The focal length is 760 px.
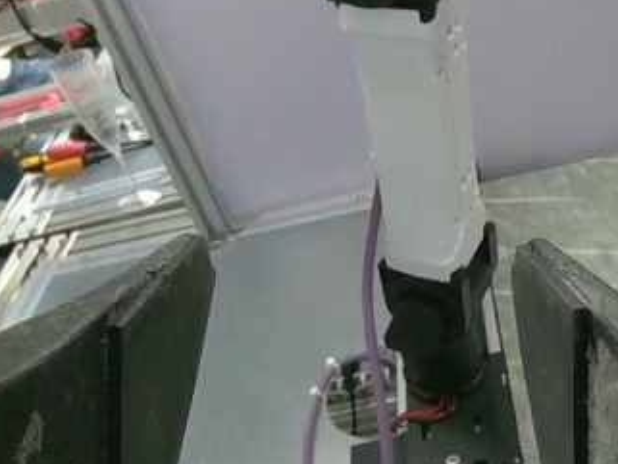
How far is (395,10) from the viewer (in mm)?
378

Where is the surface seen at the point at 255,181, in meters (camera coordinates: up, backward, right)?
(0.058, -0.866, -0.059)

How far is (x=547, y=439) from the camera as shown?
0.12 metres

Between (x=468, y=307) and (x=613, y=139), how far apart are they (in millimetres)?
376

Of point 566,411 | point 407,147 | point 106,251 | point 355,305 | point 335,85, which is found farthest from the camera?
point 106,251

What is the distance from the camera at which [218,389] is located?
2.283ft

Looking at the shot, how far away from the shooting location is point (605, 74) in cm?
74.2

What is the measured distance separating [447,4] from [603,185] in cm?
42.7

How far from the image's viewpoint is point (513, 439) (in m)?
0.55

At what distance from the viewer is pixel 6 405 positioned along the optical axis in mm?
77

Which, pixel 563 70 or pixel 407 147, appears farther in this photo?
pixel 563 70

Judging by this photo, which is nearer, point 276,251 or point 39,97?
point 276,251

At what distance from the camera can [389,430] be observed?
1.806ft

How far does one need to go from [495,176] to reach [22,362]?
781 millimetres

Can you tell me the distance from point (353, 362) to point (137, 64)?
36.5 cm

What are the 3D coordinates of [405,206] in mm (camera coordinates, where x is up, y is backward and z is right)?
(16, -472, 61)

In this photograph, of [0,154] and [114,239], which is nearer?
[114,239]

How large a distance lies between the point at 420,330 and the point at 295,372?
7.25 inches

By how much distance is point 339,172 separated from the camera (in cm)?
84.8

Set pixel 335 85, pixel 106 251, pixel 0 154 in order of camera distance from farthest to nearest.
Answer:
pixel 0 154 > pixel 106 251 > pixel 335 85

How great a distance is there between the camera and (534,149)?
0.80 metres

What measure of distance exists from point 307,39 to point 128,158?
0.42 metres

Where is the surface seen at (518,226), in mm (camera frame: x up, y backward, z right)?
(6, -737, 209)
